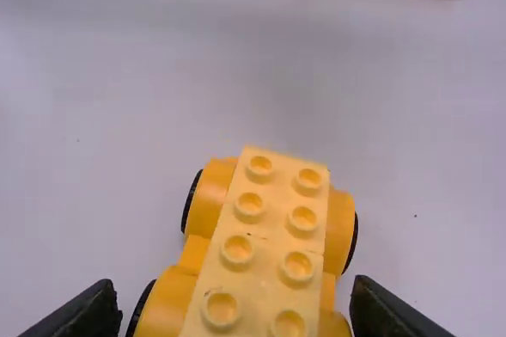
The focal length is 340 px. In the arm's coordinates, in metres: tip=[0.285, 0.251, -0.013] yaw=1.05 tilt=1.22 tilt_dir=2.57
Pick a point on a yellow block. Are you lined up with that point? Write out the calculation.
Yellow block: at (251, 324)
Spot straight below the gripper: (234, 296)
Offset right in the picture ≈ 0.003 m
Offset up in the picture ≈ -0.011 m
Picture right, in the arm's axes = (cos(yaw), sin(yaw)) = (cos(1.05), sin(1.05)) = (0.498, 0.867)
Picture up, in the arm's axes = (-sin(yaw), cos(yaw)) = (-0.867, 0.498)
Move = offset right × picture right + offset up × picture up = 0.003 × (0.498, 0.867) + (-0.011) × (-0.867, 0.498) = (0.011, -0.003) m
Target = tip + move = (0.285, 0.251) + (0.011, -0.003) = (0.296, 0.248) m
Length of the move = √(0.011² + (-0.003)²) = 0.011 m
Lined up (within 0.02 m)? 0.011 < 0.02, so yes
